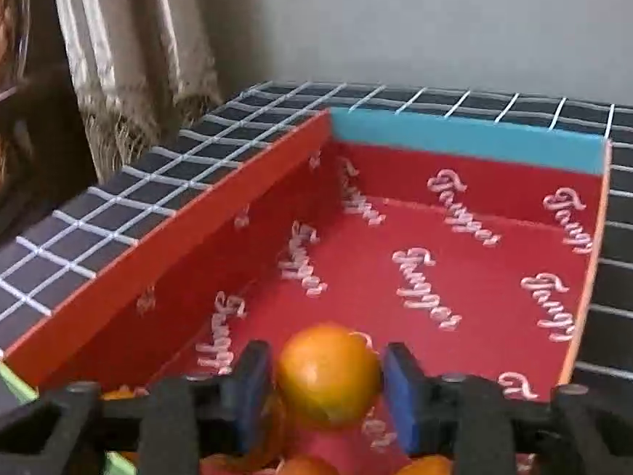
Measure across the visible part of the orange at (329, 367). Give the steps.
Physical size ~ 2.8 cm
Opposite edges: (329, 324), (329, 429)
Apparent size = 429 - 324 = 105 px
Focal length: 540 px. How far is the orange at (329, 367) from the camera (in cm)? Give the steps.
Depth = focal length * physical size / apparent size = 540 * 2.8 / 105 = 14.4 cm
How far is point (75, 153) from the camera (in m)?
0.706
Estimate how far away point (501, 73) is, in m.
0.510
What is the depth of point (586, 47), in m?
0.451
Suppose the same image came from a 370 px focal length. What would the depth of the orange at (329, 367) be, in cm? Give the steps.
Depth = focal length * physical size / apparent size = 370 * 2.8 / 105 = 9.9 cm
